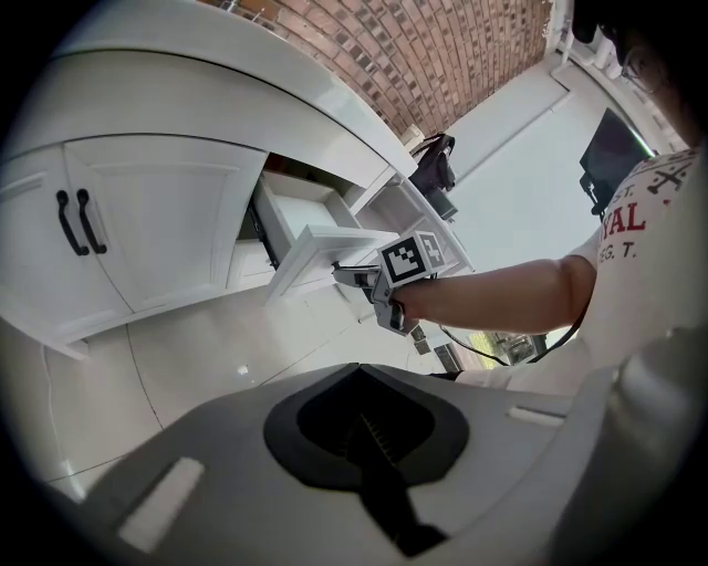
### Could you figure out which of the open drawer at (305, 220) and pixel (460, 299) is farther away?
The open drawer at (305, 220).

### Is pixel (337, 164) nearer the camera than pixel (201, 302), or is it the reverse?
Pixel (337, 164).

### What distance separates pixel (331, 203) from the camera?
521 mm.

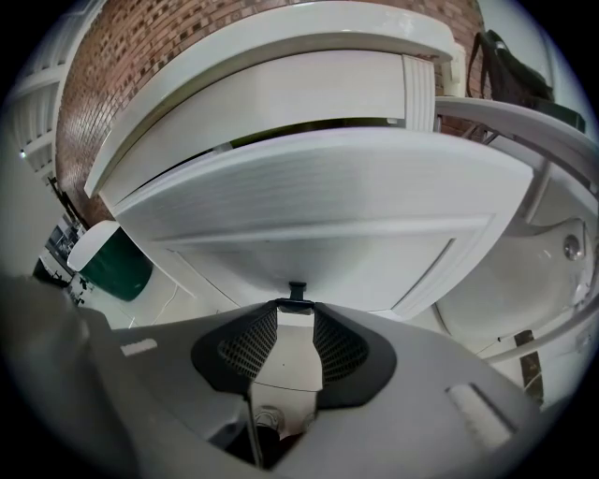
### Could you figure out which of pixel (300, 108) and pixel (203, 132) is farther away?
Pixel (203, 132).

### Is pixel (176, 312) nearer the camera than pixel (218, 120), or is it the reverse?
Pixel (218, 120).

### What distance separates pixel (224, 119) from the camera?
162 mm.

